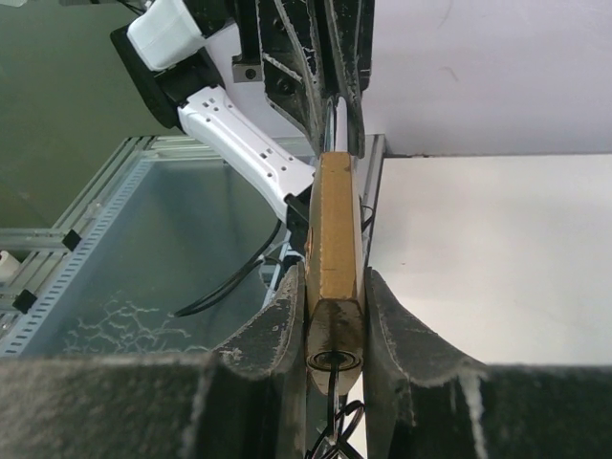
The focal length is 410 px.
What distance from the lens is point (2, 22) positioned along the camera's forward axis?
3.996 feet

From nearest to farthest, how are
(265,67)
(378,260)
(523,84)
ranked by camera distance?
(265,67) < (378,260) < (523,84)

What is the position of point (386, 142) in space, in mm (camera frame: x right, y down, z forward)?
(155, -165, 779)

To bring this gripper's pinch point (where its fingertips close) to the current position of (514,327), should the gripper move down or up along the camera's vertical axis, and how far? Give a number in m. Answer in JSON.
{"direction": "down", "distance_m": 0.098}

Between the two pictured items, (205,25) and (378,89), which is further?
(378,89)

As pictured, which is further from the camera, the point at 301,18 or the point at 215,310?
the point at 215,310

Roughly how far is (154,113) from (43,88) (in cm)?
111.5

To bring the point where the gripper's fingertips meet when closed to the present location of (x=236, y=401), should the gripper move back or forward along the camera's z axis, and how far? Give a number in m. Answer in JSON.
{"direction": "back", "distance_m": 0.108}

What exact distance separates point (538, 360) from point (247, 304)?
14.44 inches

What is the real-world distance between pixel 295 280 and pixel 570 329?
45.5 centimetres

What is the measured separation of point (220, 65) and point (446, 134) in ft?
1.377

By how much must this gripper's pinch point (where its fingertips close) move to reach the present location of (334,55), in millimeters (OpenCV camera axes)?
(0, -90, 25)

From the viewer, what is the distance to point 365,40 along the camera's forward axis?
22.0 centimetres

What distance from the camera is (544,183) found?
60.1 cm

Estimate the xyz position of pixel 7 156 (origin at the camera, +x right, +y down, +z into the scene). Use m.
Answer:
(-1.021, -0.251, 1.503)

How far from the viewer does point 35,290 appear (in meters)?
0.687

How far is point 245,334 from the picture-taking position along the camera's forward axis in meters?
0.090

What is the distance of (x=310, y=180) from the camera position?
49.0cm

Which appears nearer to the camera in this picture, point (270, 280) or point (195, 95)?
point (195, 95)

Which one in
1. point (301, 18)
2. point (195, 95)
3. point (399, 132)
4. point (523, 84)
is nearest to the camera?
point (301, 18)

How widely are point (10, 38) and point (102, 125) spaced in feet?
1.063

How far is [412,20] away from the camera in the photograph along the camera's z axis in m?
0.605

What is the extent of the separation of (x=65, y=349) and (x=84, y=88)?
3.448 feet

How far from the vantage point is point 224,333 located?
0.548 m

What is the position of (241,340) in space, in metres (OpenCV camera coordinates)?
(-0.013, 0.023, 0.085)

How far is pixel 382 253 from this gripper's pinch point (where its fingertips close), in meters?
0.444

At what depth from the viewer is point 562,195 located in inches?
22.74
